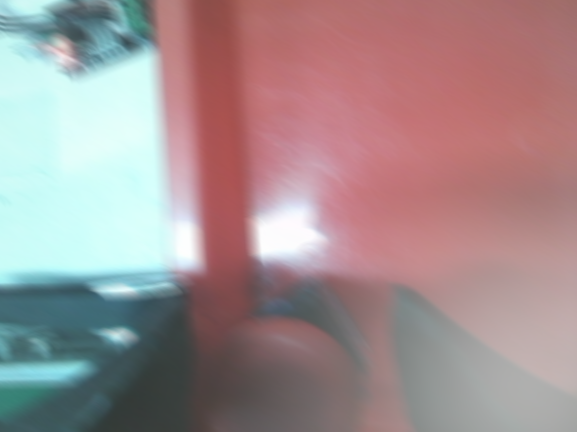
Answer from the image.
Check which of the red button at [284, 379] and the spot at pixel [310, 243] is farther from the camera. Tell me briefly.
Probably the spot at pixel [310, 243].
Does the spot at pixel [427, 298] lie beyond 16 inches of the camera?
No
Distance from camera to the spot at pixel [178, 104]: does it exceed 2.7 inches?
Yes
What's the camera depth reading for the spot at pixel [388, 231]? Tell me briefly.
Depth: 7.1 inches.
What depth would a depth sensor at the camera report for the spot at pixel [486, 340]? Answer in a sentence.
It's about 6.7 inches away.
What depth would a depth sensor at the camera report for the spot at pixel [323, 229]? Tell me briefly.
Depth: 7.2 inches.
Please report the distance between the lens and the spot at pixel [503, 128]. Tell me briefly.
Roughly 6.9 inches.
